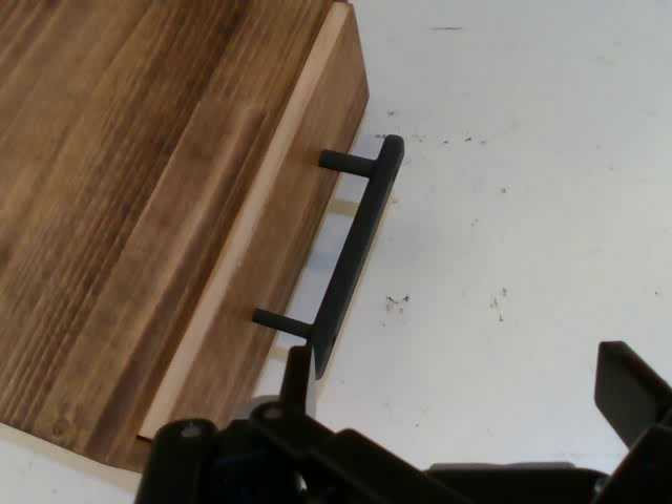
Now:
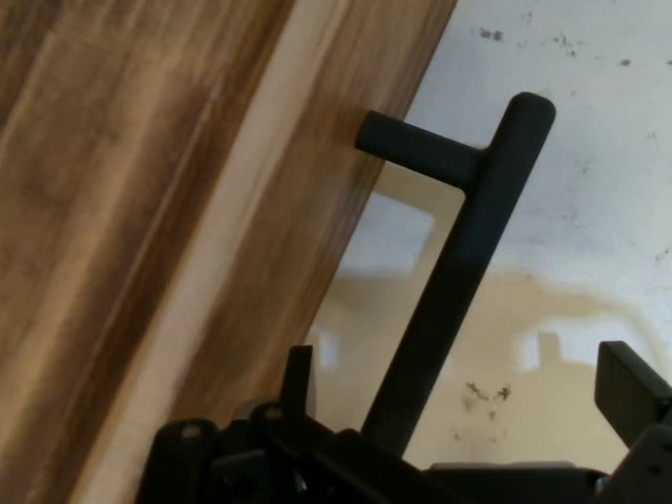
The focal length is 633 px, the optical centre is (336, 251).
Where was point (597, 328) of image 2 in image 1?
[450, 260]
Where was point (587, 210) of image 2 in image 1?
[438, 207]
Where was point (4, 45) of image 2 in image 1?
[180, 106]
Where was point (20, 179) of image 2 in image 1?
[189, 150]
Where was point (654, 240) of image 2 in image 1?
[472, 217]
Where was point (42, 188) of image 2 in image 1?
[199, 152]
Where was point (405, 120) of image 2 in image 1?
[344, 177]
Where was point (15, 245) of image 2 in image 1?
[188, 172]
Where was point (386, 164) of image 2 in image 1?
[335, 198]
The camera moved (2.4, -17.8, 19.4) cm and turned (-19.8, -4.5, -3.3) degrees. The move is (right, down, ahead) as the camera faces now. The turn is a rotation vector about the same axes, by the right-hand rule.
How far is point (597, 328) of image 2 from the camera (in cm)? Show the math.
Same point in image 1: (450, 260)
Lens distortion: small
With the camera's turn undone = (450, 260) rotated by (19.8, 4.5, 3.3) degrees = (516, 40)
Shift in y = 40 − 328 = -288 px
Pixels from centre = 40 − 251 = -211 px
Depth = (focal length × move down − pixels from centre × move ahead) ÷ shift = (633 × (-17.8) − (-211) × 19.4) ÷ (-288) = (-11267.4 − (-4093.4)) ÷ (-288) = -7174 ÷ (-288) = 24.9 cm
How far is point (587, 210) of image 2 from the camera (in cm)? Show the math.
Same point in image 1: (438, 207)
Lens distortion: small
With the camera's turn undone = (438, 207) rotated by (19.8, 4.5, 3.3) degrees = (511, -22)
Shift in y = -22 − 210 = -232 px
Pixels from centre = -22 − 251 = -273 px
Depth = (focal length × move down − pixels from centre × move ahead) ÷ shift = (633 × (-17.8) − (-273) × 19.4) ÷ (-232) = (-11267.4 − (-5296.2)) ÷ (-232) = -5971.2 ÷ (-232) = 25.7 cm
